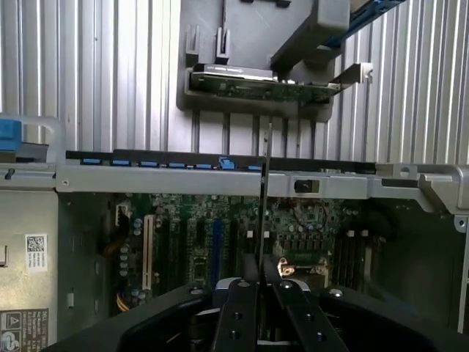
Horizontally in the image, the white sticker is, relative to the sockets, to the left.
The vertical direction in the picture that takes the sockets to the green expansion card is up.
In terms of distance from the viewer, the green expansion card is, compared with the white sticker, farther.
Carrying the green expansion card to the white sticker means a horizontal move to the left in the frame.
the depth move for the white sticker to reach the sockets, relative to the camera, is farther
